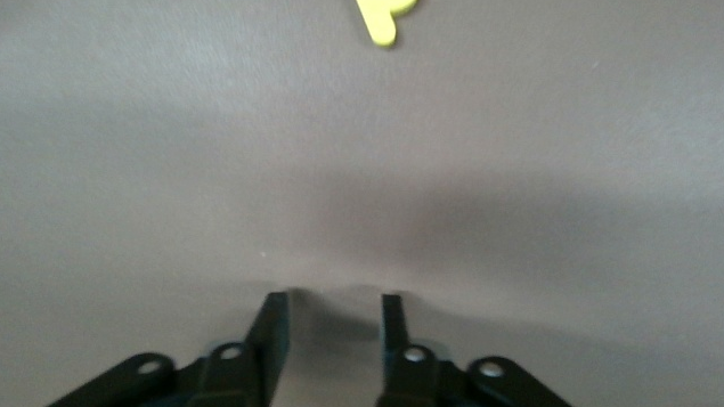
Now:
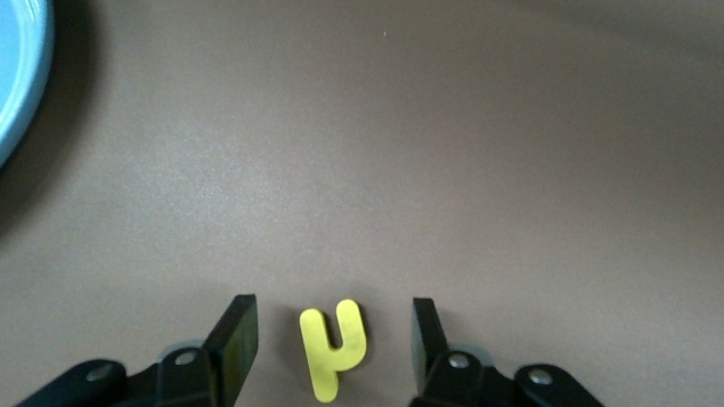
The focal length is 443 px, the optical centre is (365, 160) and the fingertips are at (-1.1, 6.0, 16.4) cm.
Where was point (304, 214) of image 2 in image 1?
out of view
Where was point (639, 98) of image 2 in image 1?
out of view
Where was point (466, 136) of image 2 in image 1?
out of view
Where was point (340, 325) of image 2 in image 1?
out of view
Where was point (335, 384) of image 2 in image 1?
[392, 25]
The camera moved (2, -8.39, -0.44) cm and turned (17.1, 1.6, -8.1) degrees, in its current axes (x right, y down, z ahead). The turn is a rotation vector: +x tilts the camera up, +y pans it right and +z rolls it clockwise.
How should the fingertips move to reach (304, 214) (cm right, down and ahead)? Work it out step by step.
Same point in image 1: out of view, so can't triangulate
Depth ≈ 18.8 cm
Right of the camera = (x - centre x) × depth / focal length = (304 - 365) × 18.8 / 443 = -2.6 cm
Down from the camera = (y - centre y) × depth / focal length = (214 - 160) × 18.8 / 443 = 2.3 cm
From the fingertips = (right, down, depth) - fingertips = (-2.6, 2.3, 18.8) - (-1.1, 6.0, 16.4) = (-1.5, -3.7, 2.4) cm
Between the fingers? no
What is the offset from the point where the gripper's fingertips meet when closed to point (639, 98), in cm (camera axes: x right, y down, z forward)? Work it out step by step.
Same point in image 1: out of view, so can't triangulate
Depth ≈ 19.9 cm
Right of the camera = (x - centre x) × depth / focal length = (639 - 365) × 19.9 / 443 = 12.3 cm
Down from the camera = (y - centre y) × depth / focal length = (98 - 160) × 19.9 / 443 = -2.8 cm
From the fingertips = (right, down, depth) - fingertips = (12.3, -2.8, 19.9) - (-1.1, 6.0, 16.4) = (13.4, -8.8, 3.5) cm
Between the fingers? no
